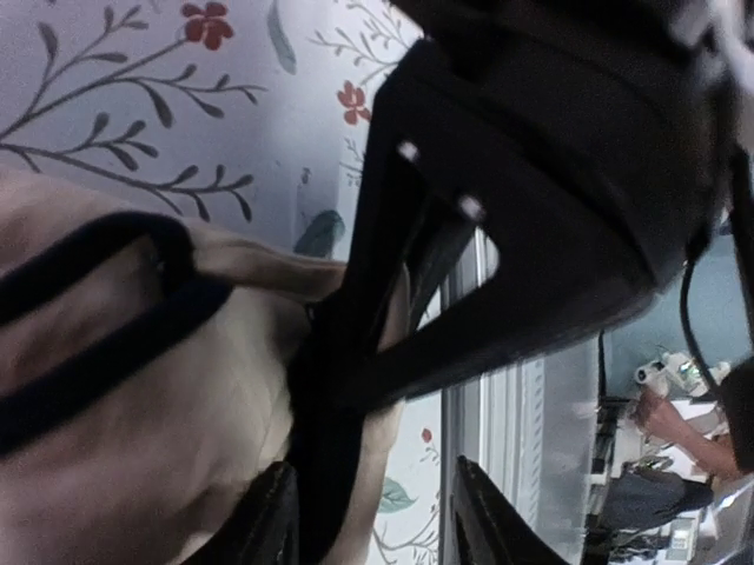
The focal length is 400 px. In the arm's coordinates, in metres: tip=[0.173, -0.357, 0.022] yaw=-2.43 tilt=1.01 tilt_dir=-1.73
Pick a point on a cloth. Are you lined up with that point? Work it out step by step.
Cloth: pixel (132, 483)
Going straight down, the gripper lands at: (363, 476)
Offset right in the picture: about -0.055 m
Offset up in the picture: about 0.007 m
Picture right, in the arm's axes = (cos(yaw), sin(yaw)) = (cos(-2.43), sin(-2.43)) = (-0.757, -0.653)
Picture up, in the arm's axes = (-sin(yaw), cos(yaw)) = (0.653, -0.757)
Move = offset right * picture right + offset up * picture up = -0.055 * (-0.757, -0.653) + 0.007 * (0.653, -0.757) = (0.046, 0.031) m
Goal = tip + move = (0.173, -0.357) + (0.046, 0.031) = (0.219, -0.326) m
Distance to move = sqrt(0.046^2 + 0.031^2) = 0.055 m
Lined up (within 0.02 m)? 0.055 >= 0.02, so no
